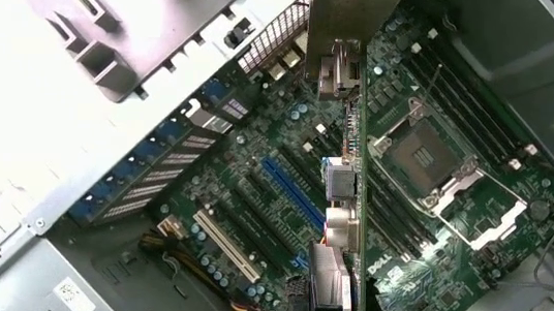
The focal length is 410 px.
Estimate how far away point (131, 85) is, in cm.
40.8
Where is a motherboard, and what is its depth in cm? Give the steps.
Location: (461, 205)
Opposite edges: (221, 289), (480, 80)
Size in pixels = √((480 − 221)² + (289 − 80)²) = 333 px
Actual size ≈ 32.1 cm
Distance from the camera = focal length × actual size / size in pixels = 410 × 32.1 / 333 = 39.5 cm
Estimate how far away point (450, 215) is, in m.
0.40
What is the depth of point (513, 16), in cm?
28.1
